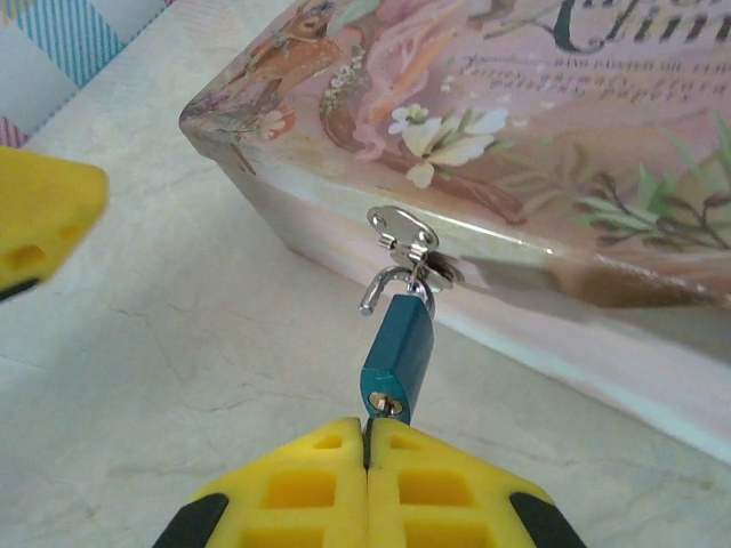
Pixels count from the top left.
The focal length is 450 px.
Of the shackle at (371, 299) and the key at (390, 403), is the latter farther from the camera?

no

How much distance lies between point (454, 220) and the key at (390, 403), point to point? A rough figure will do.

Point (454, 220) and the key at (390, 403) are 45 millimetres apart.

Could you estimate how far the pink tin at (537, 103) is from the camera? A rough figure will do.

Along the camera's viewing axis, the pink tin at (537, 103) is 117 millimetres out.

Now find how far the pink tin at (537, 103) is from the small blue padlock at (398, 348). A rough figure will do.

Straight-line distance, the small blue padlock at (398, 348) to the pink tin at (537, 103): 74 millimetres.

depth from camera for point (454, 220)
A rough figure will do.

Judging by eye, point (454, 220) is 107 millimetres from the camera.

i need the depth for the small blue padlock at (398, 348)
A rough figure will do.

In this image, the depth of the small blue padlock at (398, 348) is roughly 100 millimetres.

What's the distance from my viewpoint to point (154, 353)? A rough figure will do.

Point (154, 353) has a depth from the camera of 240 millimetres.

